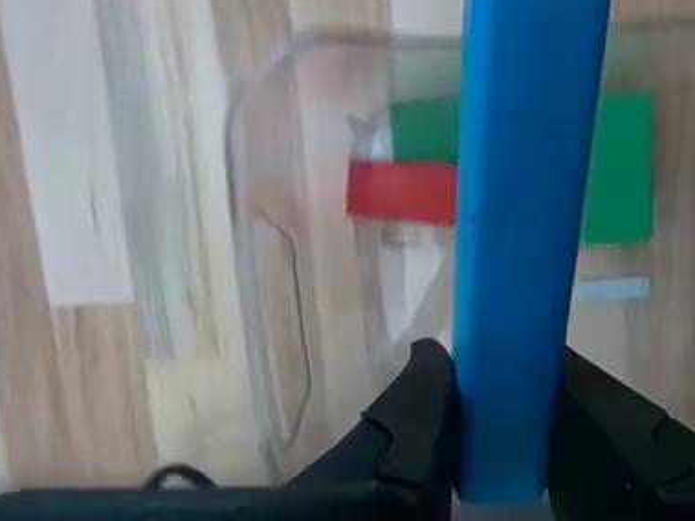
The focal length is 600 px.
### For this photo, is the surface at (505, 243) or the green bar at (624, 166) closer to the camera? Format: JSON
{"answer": "surface at (505, 243)"}

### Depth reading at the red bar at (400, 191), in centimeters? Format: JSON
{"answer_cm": 24.8}

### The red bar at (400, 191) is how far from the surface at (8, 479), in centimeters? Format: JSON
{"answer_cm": 25.8}

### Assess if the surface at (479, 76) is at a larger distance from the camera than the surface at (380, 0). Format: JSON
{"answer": false}

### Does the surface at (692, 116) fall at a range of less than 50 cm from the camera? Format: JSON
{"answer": true}

